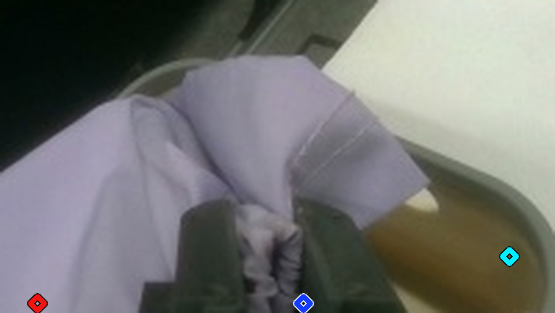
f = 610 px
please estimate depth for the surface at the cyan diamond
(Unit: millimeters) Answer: 202
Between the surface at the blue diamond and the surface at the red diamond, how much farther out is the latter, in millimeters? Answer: 56
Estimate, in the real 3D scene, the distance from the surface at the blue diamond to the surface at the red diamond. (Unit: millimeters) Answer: 86
